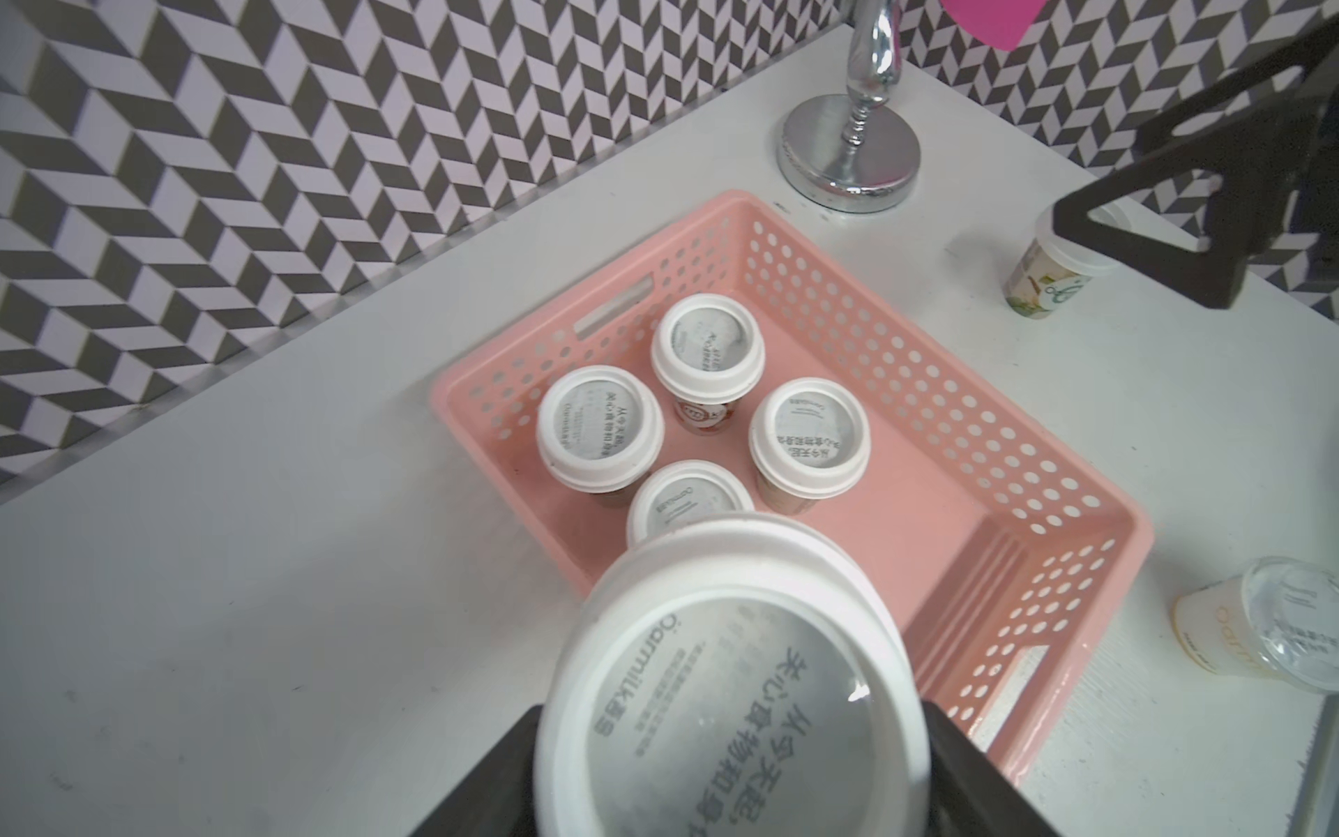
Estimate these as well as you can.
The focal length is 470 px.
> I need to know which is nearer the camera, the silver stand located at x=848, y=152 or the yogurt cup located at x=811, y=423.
The yogurt cup is closest.
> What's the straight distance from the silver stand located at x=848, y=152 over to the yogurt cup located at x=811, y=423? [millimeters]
~347 mm
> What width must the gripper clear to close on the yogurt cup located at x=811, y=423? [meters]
Best guess: 0.072 m.
